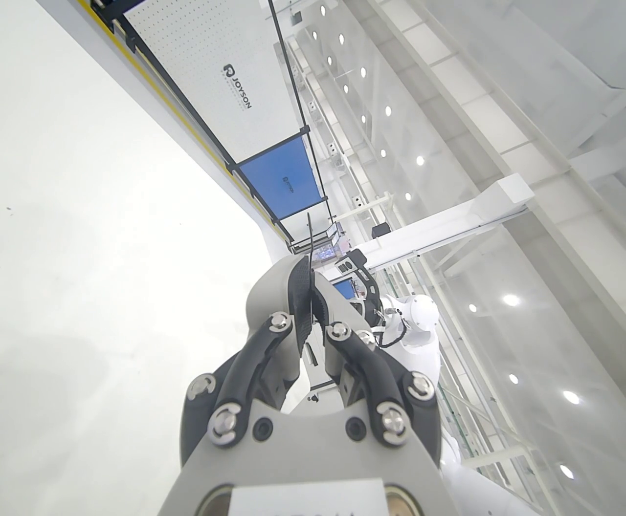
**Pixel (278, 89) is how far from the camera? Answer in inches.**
78.8

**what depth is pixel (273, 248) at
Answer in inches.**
127.2

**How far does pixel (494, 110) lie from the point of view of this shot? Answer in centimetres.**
327.9

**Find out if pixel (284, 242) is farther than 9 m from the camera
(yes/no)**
no

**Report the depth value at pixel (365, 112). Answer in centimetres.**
579.6

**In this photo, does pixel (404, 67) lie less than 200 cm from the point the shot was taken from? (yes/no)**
no

